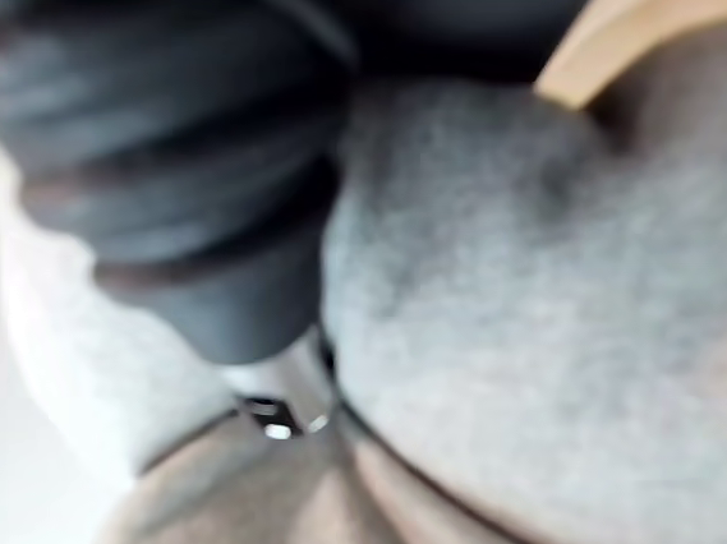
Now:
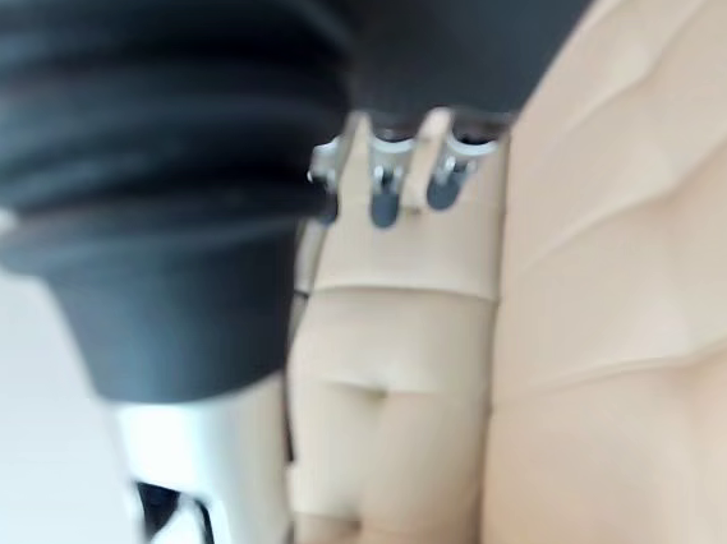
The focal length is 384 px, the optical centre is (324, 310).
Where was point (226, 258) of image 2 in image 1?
on the gripper
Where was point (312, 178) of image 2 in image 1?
on the gripper
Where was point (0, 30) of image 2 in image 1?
on the gripper
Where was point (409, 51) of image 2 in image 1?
on the gripper
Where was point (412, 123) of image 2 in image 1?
on the gripper
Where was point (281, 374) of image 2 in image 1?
on the gripper
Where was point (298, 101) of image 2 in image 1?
on the gripper
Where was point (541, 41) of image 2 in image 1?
on the gripper
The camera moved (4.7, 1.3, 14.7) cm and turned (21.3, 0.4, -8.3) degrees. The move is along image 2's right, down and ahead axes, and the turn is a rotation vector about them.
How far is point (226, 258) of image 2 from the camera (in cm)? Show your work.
Same point in image 1: it moves with the camera, so can't triangulate
Estimated depth ≈ 6.8 cm
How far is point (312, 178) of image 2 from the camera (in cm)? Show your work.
Same point in image 1: it moves with the camera, so can't triangulate
Estimated depth ≈ 6.5 cm
